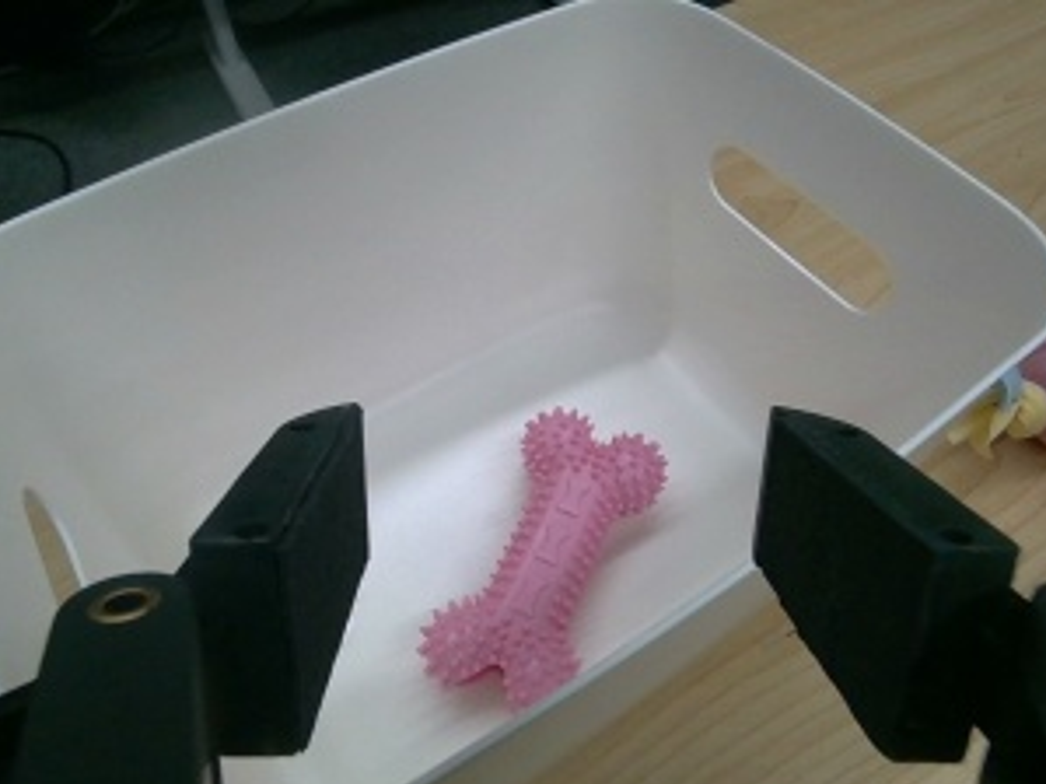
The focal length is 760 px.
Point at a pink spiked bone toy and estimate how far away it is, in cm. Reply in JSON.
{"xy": [502, 628], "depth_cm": 25.5}
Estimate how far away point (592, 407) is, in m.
0.34
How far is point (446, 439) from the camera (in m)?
0.33
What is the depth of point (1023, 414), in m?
0.30
